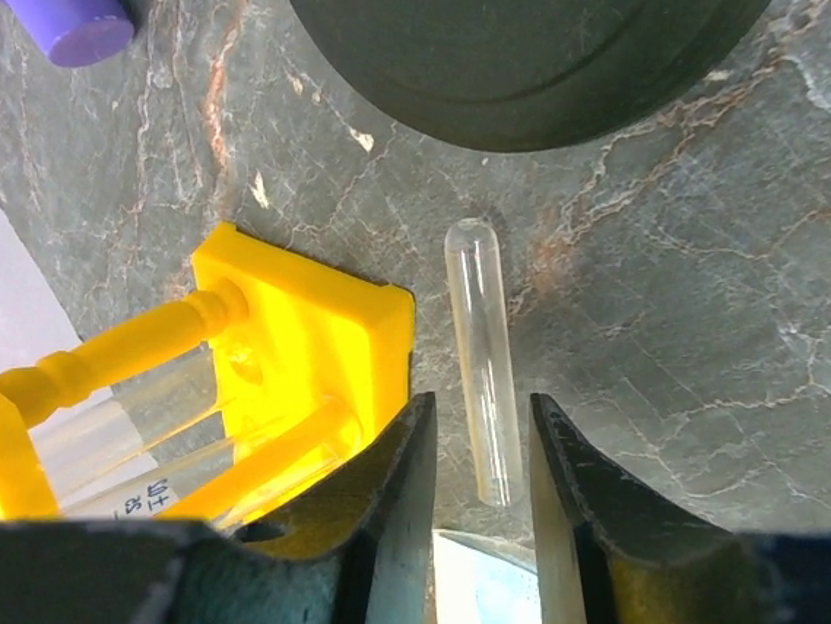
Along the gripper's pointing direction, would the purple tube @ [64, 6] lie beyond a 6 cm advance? Yes
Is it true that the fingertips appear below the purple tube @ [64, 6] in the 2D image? Yes
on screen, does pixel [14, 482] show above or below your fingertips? Below
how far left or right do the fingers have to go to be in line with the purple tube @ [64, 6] 11.1 cm left
